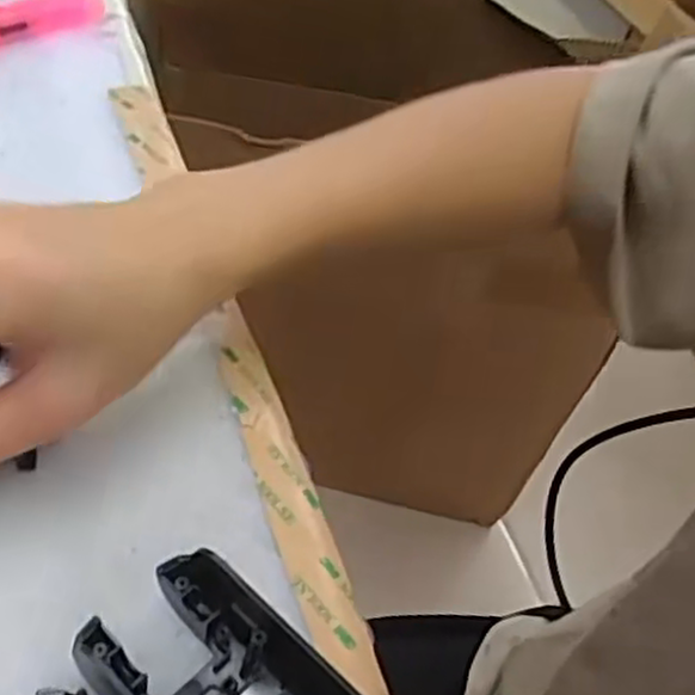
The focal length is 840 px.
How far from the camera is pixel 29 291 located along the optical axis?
19.7cm

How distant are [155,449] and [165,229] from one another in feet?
0.226

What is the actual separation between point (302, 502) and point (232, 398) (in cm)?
4.3

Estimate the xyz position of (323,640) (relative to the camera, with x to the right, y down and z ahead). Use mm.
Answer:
(-7, 83, 235)

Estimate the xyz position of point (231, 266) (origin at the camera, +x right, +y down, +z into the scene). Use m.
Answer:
(-0.035, -0.023, 0.249)

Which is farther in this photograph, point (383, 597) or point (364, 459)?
point (383, 597)

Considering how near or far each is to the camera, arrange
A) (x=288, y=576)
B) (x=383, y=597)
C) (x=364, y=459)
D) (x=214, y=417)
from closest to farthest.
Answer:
(x=288, y=576) < (x=214, y=417) < (x=364, y=459) < (x=383, y=597)

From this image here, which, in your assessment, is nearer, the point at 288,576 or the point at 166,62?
the point at 288,576

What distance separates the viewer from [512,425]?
0.993 meters

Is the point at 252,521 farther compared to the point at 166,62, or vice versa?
the point at 166,62

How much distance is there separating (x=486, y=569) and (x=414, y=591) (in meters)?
0.098

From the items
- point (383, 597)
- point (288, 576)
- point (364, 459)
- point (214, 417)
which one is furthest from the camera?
point (383, 597)

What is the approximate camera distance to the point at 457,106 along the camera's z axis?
13.04 inches

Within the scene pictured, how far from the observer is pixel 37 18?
1.346 ft

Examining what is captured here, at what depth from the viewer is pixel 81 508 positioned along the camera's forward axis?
9.54 inches

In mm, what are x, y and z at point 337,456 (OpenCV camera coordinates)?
(-16, 130, 996)

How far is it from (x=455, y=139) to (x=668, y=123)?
0.227 ft

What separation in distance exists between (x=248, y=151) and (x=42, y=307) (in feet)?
1.950

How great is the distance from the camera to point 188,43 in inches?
42.76

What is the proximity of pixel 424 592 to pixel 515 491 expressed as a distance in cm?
18.1

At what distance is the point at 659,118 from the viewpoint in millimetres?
325

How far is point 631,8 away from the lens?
1.604 metres

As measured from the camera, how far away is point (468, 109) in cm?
33.0
